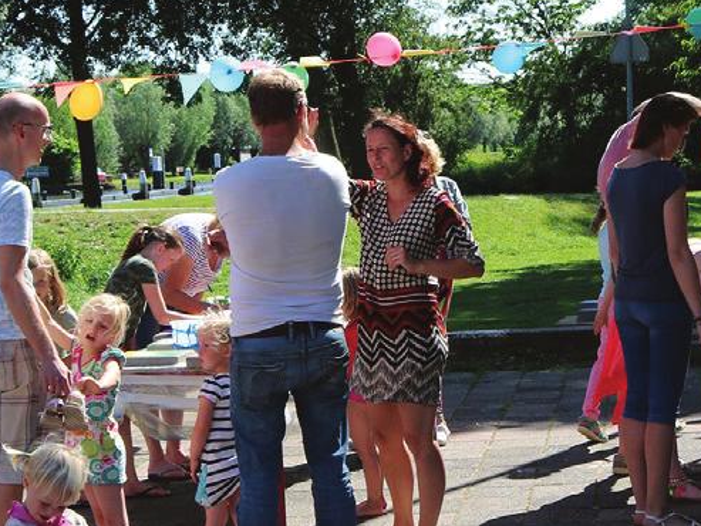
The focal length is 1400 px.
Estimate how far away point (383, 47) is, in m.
10.117
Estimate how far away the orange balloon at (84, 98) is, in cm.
918.8
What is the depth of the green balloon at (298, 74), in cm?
969.5
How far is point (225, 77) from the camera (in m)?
9.766
